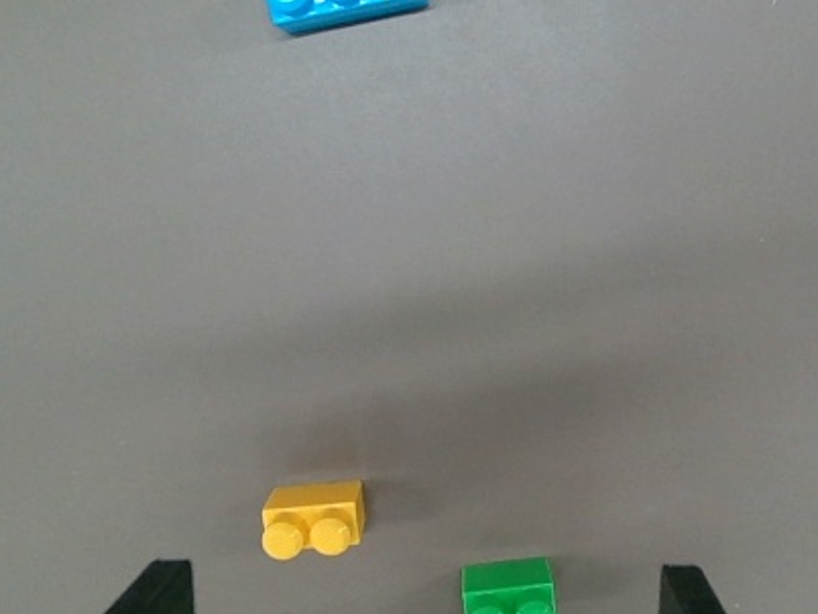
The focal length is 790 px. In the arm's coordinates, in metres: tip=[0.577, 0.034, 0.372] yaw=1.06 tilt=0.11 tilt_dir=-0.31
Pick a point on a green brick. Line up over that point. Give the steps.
Green brick: pixel (503, 594)
Going straight down, the gripper lands at: (453, 267)
Gap right in the picture: about 0.029 m
Gap up in the picture: about -0.222 m
Picture right, in the arm's axes = (cos(yaw), sin(yaw)) = (cos(1.06), sin(1.06)) = (0.489, 0.872)
Picture up, in the arm's axes = (-sin(yaw), cos(yaw)) = (-0.872, 0.489)
Move = gap right * picture right + gap up * picture up = 0.029 * (0.489, 0.872) + (-0.222) * (-0.872, 0.489) = (0.208, -0.083) m
New position = tip + move = (0.577, 0.034) + (0.208, -0.083) = (0.785, -0.049) m
Length of the move = sqrt(0.208^2 + (-0.083)^2) = 0.224 m
Lined up before moving (within 0.02 m)? 0.224 >= 0.02, so no
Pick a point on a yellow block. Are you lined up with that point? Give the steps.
Yellow block: pixel (322, 517)
Going straight down, the gripper lands at: (453, 267)
Gap right in the picture: about -0.090 m
Gap up in the picture: about -0.157 m
Picture right, in the arm's axes = (cos(yaw), sin(yaw)) = (cos(1.06), sin(1.06)) = (0.489, 0.872)
Picture up, in the arm's axes = (-sin(yaw), cos(yaw)) = (-0.872, 0.489)
Move = gap right * picture right + gap up * picture up = -0.090 * (0.489, 0.872) + (-0.157) * (-0.872, 0.489) = (0.093, -0.155) m
New position = tip + move = (0.577, 0.034) + (0.093, -0.155) = (0.670, -0.121) m
Length of the move = sqrt(0.093^2 + (-0.155)^2) = 0.181 m
Lined up (within 0.02 m)? 0.181 >= 0.02, so no
